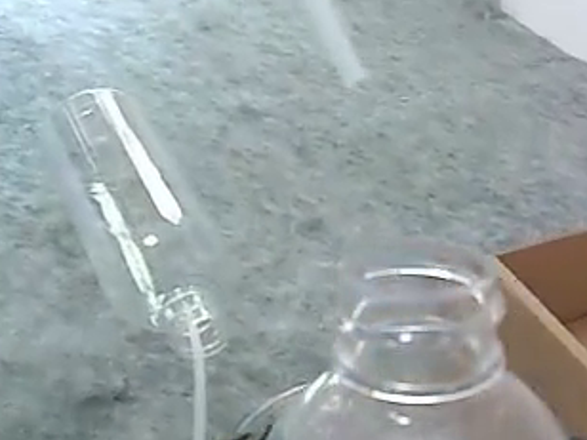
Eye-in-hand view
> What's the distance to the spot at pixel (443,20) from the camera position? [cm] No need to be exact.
56
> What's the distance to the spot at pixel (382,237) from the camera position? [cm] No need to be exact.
35
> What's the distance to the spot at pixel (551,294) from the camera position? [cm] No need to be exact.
30
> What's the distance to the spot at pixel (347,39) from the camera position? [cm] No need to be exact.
51
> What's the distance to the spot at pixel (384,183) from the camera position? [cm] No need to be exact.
39
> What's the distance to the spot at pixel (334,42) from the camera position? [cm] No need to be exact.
50
